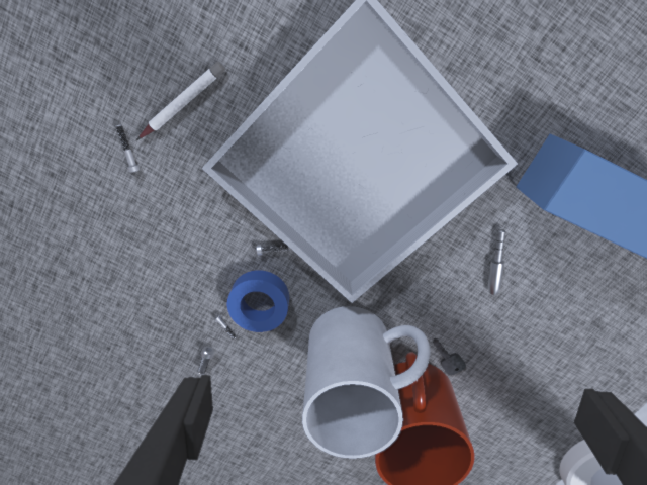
How far does the camera sit from the tray seen at (360, 153), in cm?
Answer: 39.3
What's the depth of the pen seen at (183, 98) in this frame, in cm?
Answer: 37.3
Say which is nearer to the lens: the block seen at (588, 193) or the point at (352, 171).
Answer: block seen at (588, 193)
Need depth of the mug seen at (362, 361) from the camera. Answer in cm.
Answer: 37.8
Estimate, in the real 3D scene, the distance from the mug seen at (362, 361) to the bolt seen at (271, 249). Answer in cm.
Answer: 12.6
Tell me how far it is between the block seen at (588, 193) and the pen seen at (183, 98). Answer in cm.
Answer: 31.1
The bolt seen at (271, 249) — depth, in cm?
Answer: 42.4
